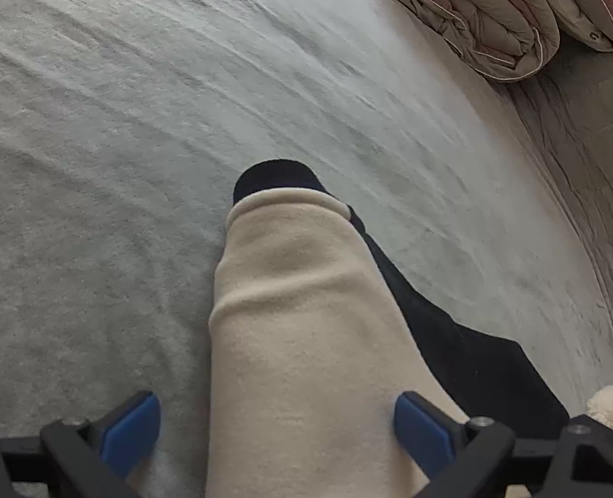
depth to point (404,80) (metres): 0.526
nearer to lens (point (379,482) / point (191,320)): point (379,482)
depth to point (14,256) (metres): 0.138
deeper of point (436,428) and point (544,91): point (544,91)
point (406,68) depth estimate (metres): 0.566
